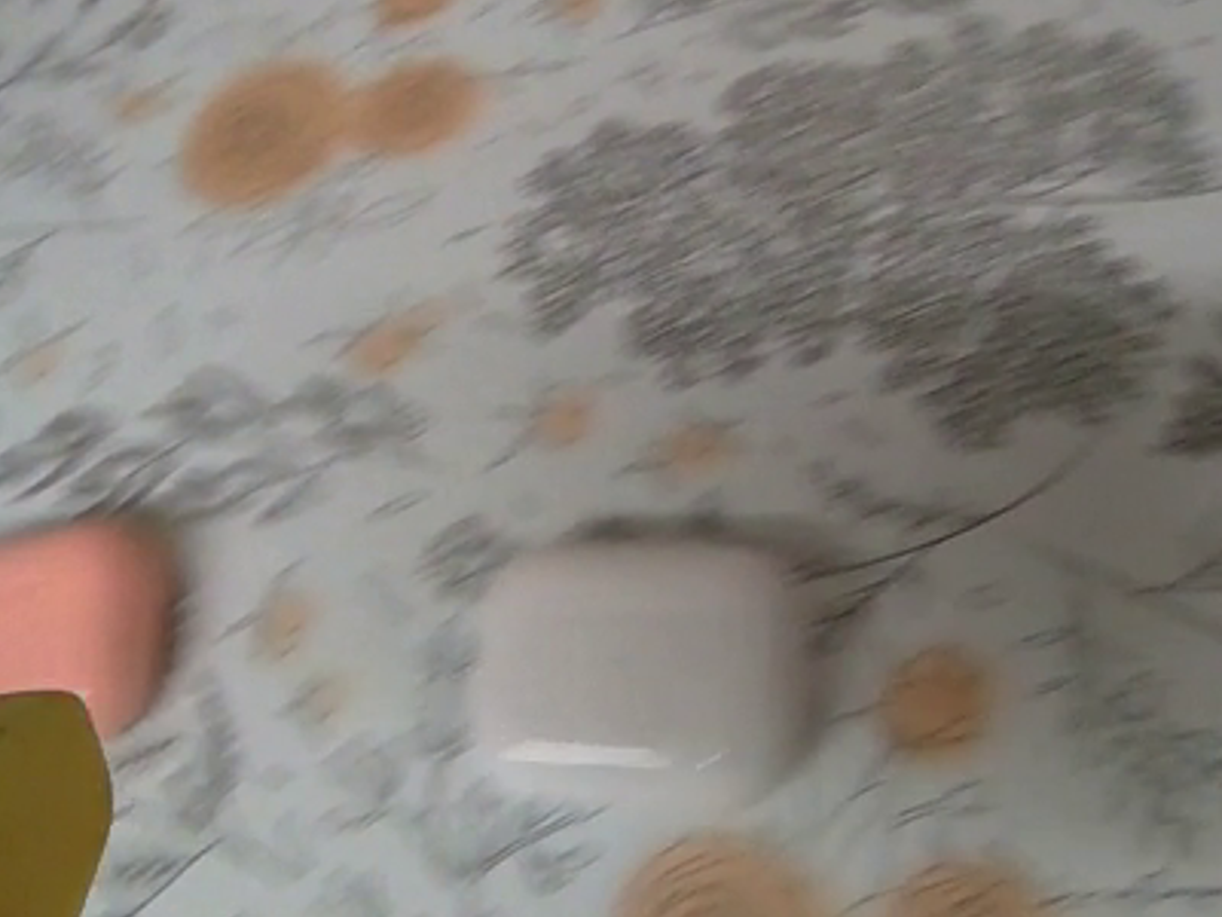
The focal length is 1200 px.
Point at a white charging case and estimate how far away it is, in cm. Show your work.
Position in the image: (643, 667)
Opposite edges: (471, 677), (808, 677)
Span in the image = 808 − 471 = 337 px
Physical span ≈ 5.9 cm
Distance = focal length × physical span ÷ span in the image = 1200 × 5.9 ÷ 337 = 21.0 cm
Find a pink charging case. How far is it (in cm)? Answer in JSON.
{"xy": [56, 606], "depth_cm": 23.0}
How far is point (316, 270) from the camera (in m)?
0.284
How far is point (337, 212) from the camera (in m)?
0.291
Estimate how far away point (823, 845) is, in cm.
20.3
